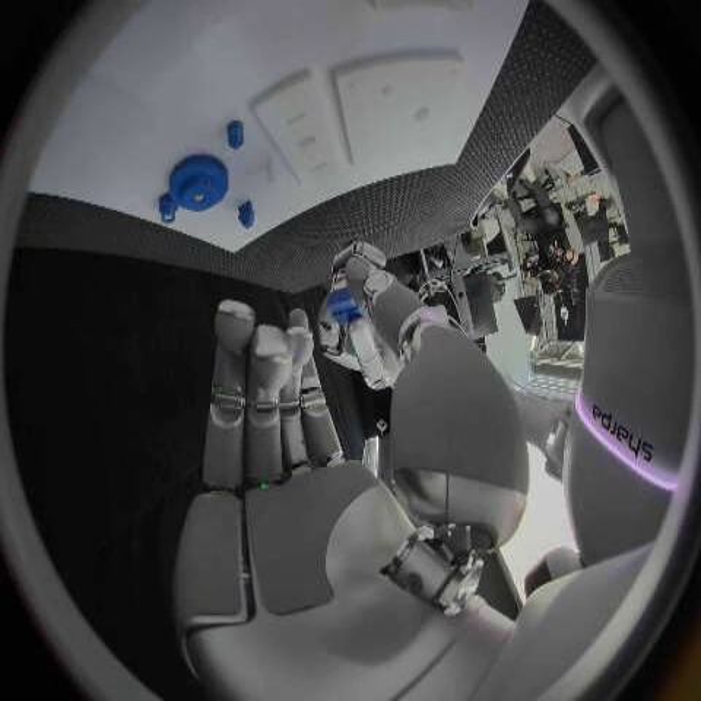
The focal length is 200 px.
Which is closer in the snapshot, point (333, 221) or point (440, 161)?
point (440, 161)

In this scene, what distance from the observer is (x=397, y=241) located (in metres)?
0.505

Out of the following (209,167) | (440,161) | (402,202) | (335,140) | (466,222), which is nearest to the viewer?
(209,167)

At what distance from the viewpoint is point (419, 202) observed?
1.056 feet

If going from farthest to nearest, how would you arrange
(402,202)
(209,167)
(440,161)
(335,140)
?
(402,202) → (440,161) → (335,140) → (209,167)

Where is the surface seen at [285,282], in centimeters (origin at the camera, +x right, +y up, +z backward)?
(-17.8, 16.4, -56.5)

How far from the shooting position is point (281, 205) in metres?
0.234

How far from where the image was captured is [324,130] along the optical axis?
142mm

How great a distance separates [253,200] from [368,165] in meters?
0.149

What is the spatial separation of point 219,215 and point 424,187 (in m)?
0.319

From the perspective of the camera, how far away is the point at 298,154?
0.527ft

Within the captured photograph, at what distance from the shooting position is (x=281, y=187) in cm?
20.2

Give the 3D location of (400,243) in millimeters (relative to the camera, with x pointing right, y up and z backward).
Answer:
(164, 249, -525)

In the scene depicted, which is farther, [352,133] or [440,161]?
[440,161]

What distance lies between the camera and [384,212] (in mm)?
340

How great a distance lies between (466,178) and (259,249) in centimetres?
39.2

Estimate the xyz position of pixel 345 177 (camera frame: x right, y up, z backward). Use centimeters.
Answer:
(0.1, 18.0, -21.8)

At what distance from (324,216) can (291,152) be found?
0.152 m

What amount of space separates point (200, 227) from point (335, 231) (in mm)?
248

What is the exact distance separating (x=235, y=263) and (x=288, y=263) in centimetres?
13.4

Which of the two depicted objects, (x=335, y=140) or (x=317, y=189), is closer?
(x=335, y=140)

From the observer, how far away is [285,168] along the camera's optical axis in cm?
17.4

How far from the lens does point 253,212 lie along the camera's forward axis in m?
0.206
